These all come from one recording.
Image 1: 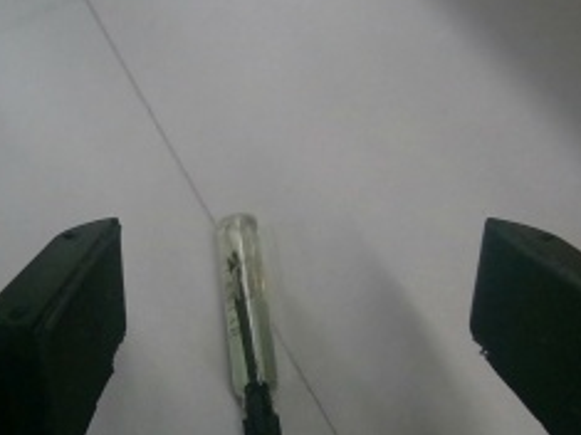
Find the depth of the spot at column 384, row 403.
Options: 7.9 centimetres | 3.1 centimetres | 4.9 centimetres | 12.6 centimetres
12.6 centimetres

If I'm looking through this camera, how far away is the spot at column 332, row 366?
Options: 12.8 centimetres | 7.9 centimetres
12.8 centimetres

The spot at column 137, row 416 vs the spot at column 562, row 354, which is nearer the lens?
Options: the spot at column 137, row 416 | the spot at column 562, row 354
the spot at column 562, row 354

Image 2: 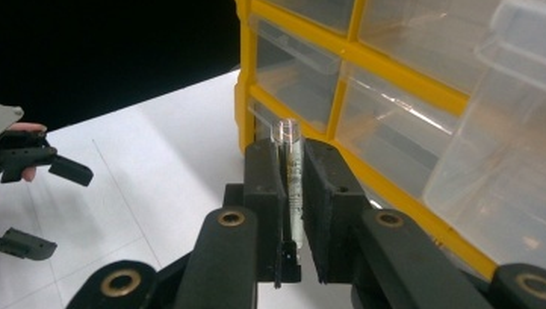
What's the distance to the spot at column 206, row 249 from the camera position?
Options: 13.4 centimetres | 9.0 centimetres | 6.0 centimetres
6.0 centimetres

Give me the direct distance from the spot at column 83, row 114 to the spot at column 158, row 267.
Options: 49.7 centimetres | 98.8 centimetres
98.8 centimetres

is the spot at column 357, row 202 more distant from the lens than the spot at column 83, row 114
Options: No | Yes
No

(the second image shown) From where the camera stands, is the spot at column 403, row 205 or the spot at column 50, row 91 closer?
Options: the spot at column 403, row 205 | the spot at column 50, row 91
the spot at column 403, row 205

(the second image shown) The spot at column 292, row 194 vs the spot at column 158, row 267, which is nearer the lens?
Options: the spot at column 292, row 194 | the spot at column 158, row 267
the spot at column 292, row 194

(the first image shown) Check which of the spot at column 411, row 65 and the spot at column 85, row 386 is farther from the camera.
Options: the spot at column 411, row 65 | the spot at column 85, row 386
the spot at column 411, row 65

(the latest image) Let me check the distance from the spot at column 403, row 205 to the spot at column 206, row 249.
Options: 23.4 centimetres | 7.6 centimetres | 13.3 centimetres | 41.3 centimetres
23.4 centimetres

